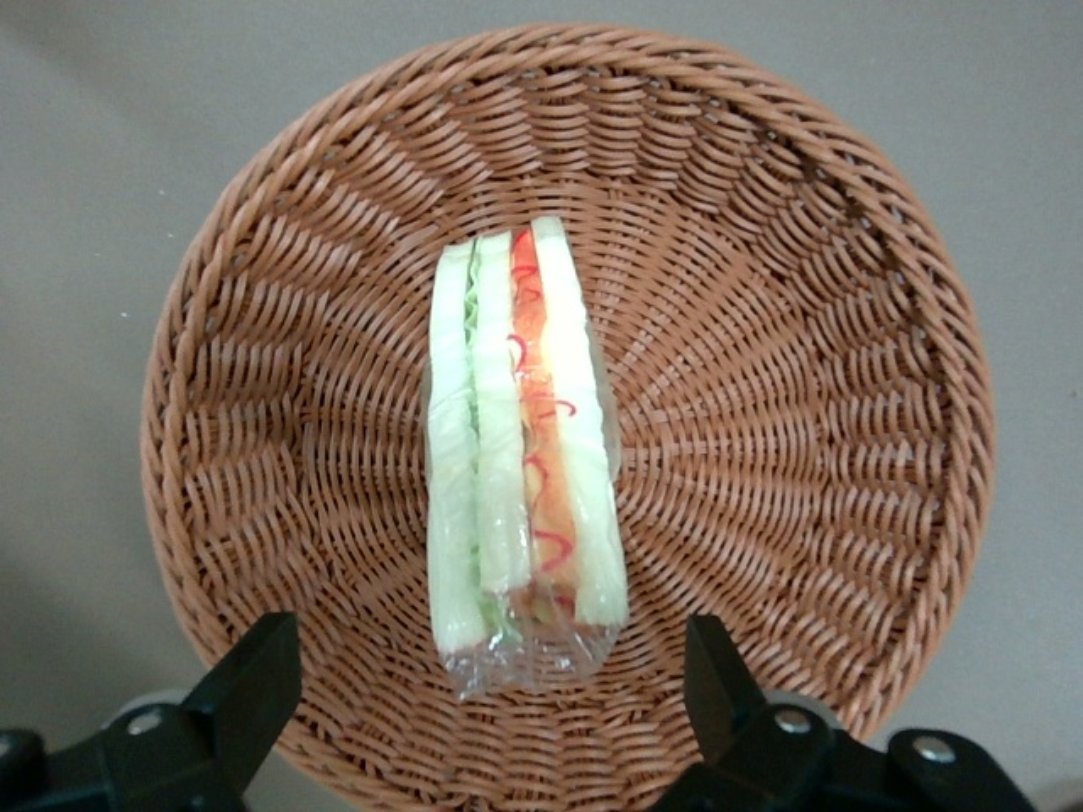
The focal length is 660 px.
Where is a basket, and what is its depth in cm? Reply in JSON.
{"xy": [796, 373], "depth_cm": 26.3}
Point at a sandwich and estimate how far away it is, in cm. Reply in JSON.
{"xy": [525, 457], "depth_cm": 17.2}
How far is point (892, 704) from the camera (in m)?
0.23
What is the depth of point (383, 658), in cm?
26.9
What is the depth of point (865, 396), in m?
0.25
